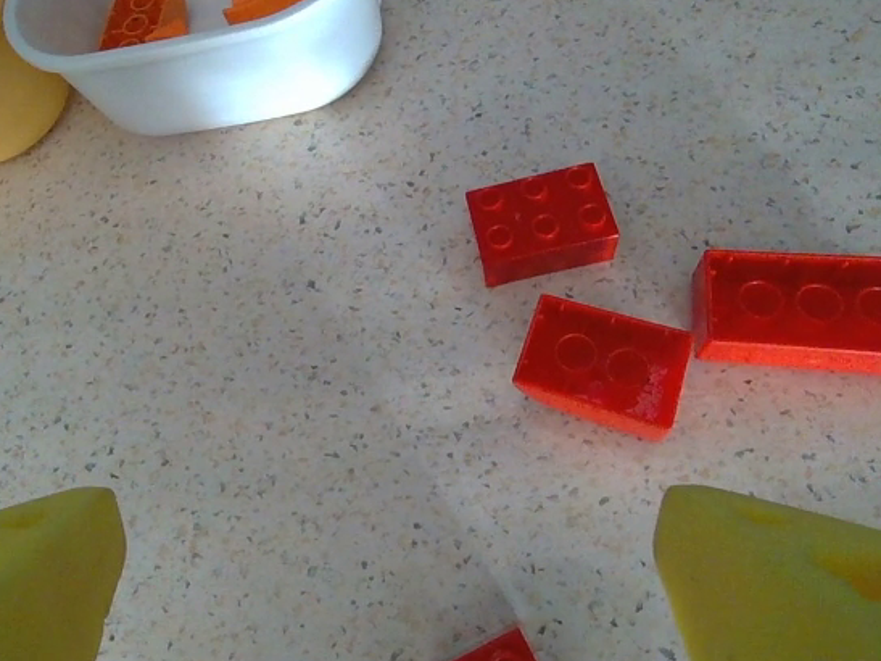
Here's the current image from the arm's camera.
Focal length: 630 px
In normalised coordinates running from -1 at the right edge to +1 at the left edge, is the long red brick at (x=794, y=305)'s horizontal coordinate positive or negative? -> negative
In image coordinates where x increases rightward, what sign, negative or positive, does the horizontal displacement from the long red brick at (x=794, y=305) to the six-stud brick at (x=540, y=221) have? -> negative
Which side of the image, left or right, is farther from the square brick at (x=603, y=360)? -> left
